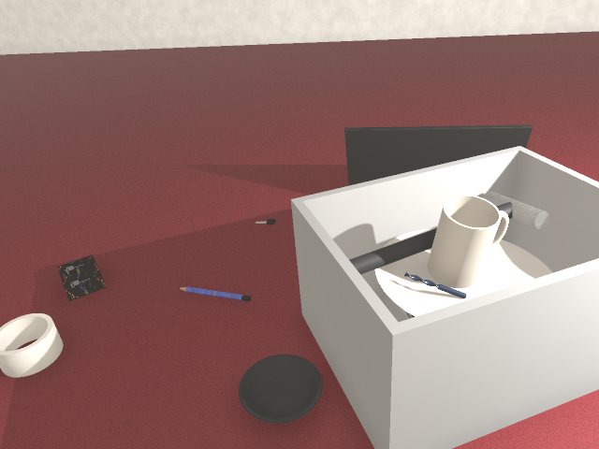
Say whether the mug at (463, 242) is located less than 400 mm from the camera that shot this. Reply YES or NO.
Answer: NO
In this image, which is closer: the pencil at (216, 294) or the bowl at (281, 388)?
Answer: the bowl
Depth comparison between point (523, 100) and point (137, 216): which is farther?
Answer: point (523, 100)
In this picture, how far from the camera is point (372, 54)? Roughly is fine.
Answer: approx. 2439 mm
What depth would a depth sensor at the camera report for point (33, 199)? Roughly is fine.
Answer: approx. 1275 mm
